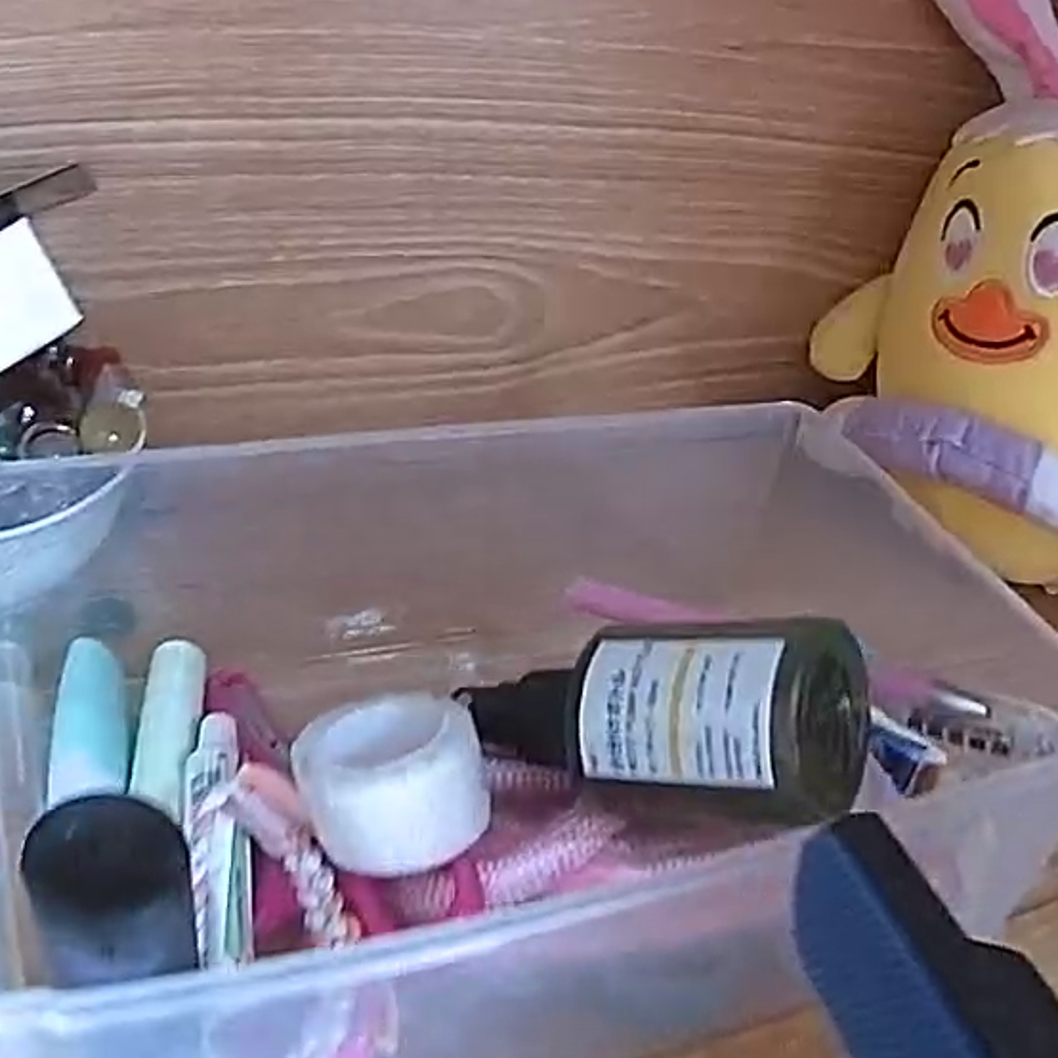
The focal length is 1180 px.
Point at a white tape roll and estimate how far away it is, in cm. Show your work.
Position in the image: (386, 768)
Opposite edges: (308, 807), (484, 763)
Size in the image = √((484 - 308)² + (807 - 763)²) = 181 px
True size ≈ 3.7 cm
Distance from the camera = focal length × true size / size in the image = 1180 × 3.7 / 181 = 24.1 cm
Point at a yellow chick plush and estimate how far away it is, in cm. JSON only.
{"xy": [1055, 337], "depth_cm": 34.5}
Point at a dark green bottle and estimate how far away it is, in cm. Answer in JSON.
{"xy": [747, 717], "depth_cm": 20.6}
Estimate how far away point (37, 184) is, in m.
0.334
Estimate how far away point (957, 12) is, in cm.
38.5
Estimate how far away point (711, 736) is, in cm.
21.1
